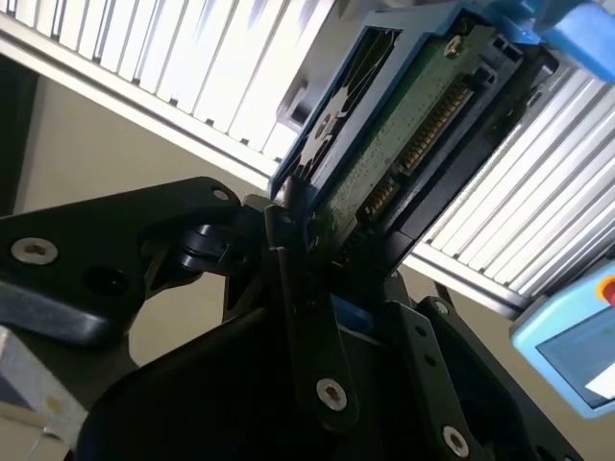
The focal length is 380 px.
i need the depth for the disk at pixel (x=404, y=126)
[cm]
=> Approximately 10.3 cm.
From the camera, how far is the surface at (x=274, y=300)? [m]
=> Approximately 0.083 m.
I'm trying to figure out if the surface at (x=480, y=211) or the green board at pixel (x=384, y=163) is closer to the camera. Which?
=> The green board at pixel (x=384, y=163).
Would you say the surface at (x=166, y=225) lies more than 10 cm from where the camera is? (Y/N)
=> N.
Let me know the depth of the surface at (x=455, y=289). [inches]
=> Approximately 18.6 in.
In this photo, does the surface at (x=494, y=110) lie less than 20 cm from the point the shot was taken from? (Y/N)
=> Y.
